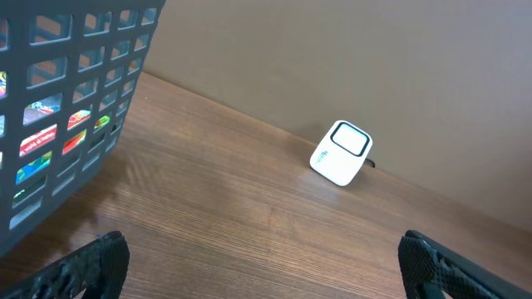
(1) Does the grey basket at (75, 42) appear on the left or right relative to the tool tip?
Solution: Left.
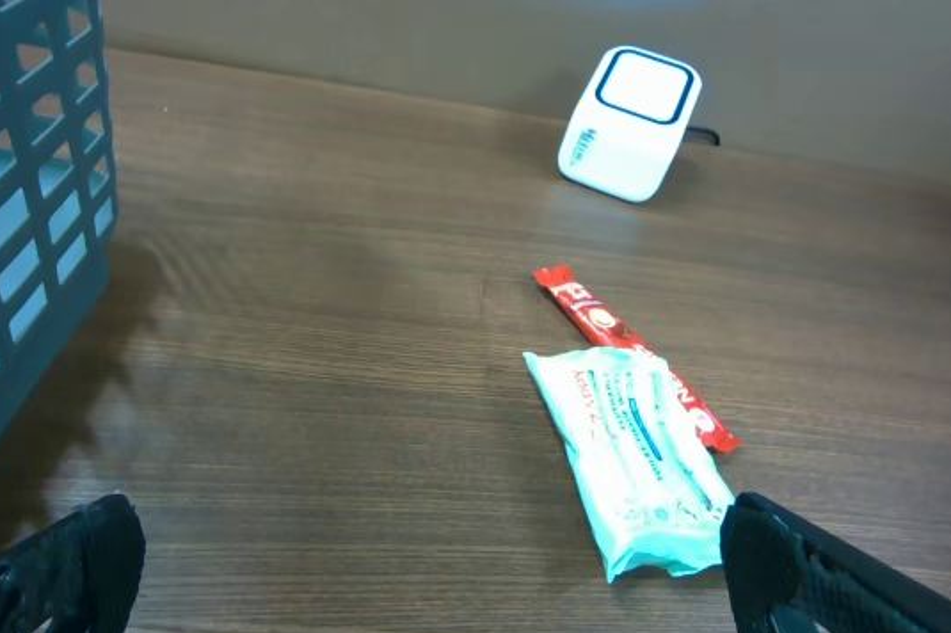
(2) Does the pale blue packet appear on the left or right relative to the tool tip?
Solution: Right.
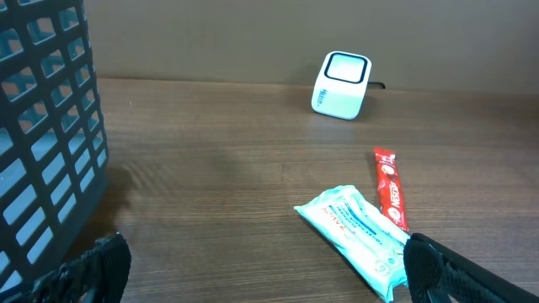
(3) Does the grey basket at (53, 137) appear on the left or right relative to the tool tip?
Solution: Left.
